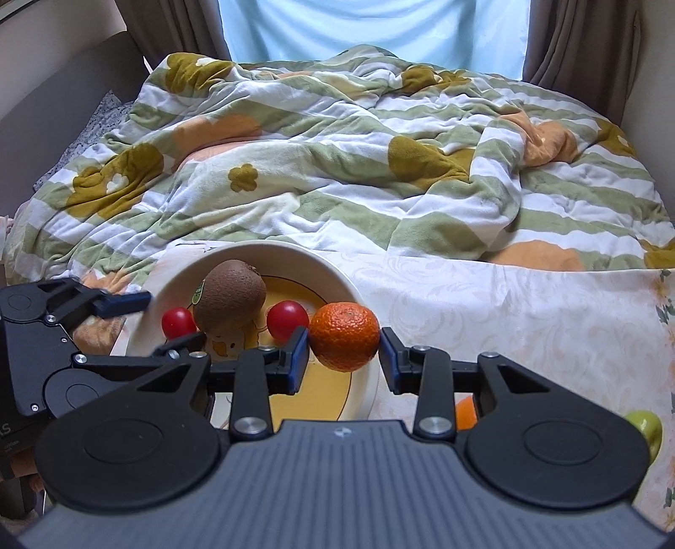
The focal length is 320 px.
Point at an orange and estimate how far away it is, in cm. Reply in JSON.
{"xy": [343, 330], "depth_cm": 12.6}
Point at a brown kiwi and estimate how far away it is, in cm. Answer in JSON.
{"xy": [233, 296], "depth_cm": 20.8}
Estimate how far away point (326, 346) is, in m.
0.127
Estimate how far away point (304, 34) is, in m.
1.070
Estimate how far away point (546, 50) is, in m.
0.779
